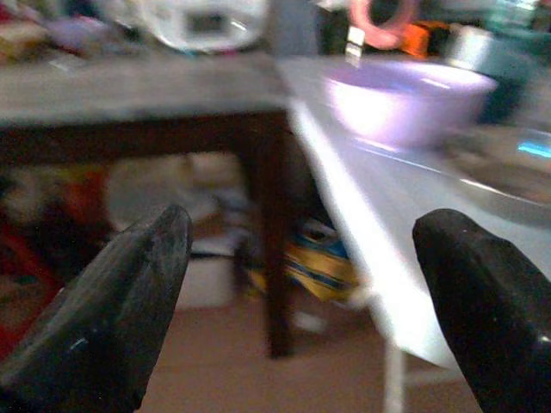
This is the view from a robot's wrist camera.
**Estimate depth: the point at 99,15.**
98.5cm

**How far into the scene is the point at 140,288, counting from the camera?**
6.7cm

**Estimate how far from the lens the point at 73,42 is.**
86.8cm

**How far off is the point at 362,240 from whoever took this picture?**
28.0cm

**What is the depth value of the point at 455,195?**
26.3cm

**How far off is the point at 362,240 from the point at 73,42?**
92.8cm

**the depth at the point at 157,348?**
7.6cm

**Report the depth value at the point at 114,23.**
96.8cm

